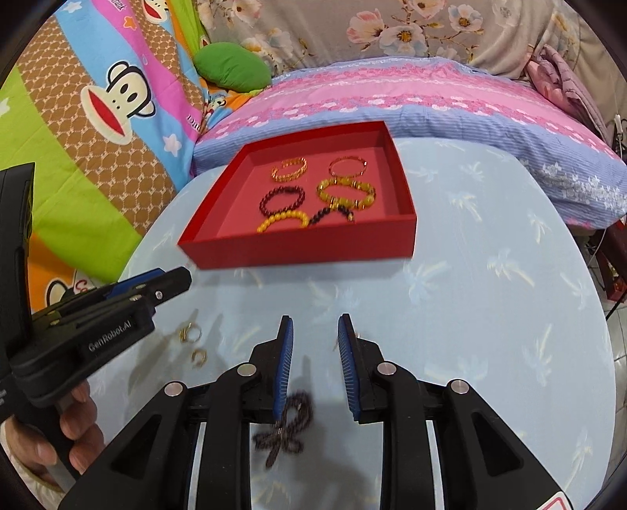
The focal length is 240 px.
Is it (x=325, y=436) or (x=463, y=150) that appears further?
(x=463, y=150)

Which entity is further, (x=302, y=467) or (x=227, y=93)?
(x=227, y=93)

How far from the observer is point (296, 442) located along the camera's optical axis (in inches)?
5.52

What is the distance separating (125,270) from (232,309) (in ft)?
0.889

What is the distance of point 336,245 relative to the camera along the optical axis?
0.208 meters

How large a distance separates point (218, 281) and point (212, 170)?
334 mm

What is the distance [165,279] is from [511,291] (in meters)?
0.274

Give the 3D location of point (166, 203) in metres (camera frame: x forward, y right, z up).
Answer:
(0.435, -0.313, 0.128)

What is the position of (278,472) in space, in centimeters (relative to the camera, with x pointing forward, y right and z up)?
(12.7, -2.6, -15.0)

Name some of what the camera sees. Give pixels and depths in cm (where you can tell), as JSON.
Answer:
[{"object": "desk", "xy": [490, 314], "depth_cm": 15.8}, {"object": "dark beaded necklace", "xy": [287, 428]}]

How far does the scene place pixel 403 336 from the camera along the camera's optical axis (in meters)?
0.172

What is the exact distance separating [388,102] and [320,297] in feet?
1.466

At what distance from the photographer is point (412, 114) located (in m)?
0.362

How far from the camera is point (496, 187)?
24.2 cm

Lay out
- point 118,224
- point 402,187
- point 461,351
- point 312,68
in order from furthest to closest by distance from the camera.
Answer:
1. point 312,68
2. point 118,224
3. point 402,187
4. point 461,351

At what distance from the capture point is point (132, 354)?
21.9cm

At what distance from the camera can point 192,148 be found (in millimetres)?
503

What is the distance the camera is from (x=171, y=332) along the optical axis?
227 mm
